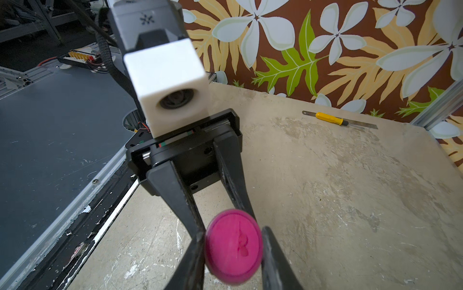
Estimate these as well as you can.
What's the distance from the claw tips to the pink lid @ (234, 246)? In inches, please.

0.4 in

